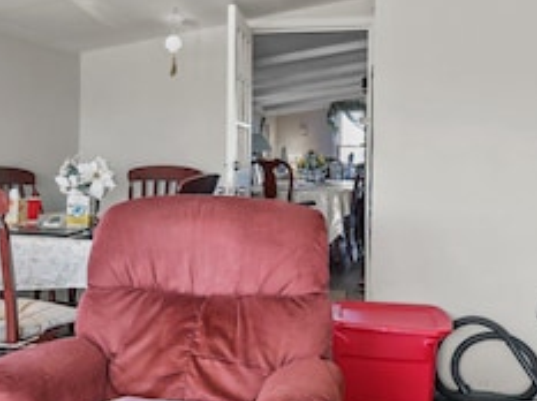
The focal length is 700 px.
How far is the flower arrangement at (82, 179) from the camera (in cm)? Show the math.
Endpoints: (55, 179), (115, 179)
Actual span ~ 30.2 cm
Span in the image = 115 - 55 = 60 px
Depth = focal length * actual span / span in the image = 700 * 30.2 / 60 = 352.3 cm
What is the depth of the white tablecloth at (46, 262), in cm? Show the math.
Endpoints: (12, 262), (88, 262)
Actual span ~ 31.6 cm
Span in the image = 88 - 12 = 76 px
Depth = focal length * actual span / span in the image = 700 * 31.6 / 76 = 291.1 cm
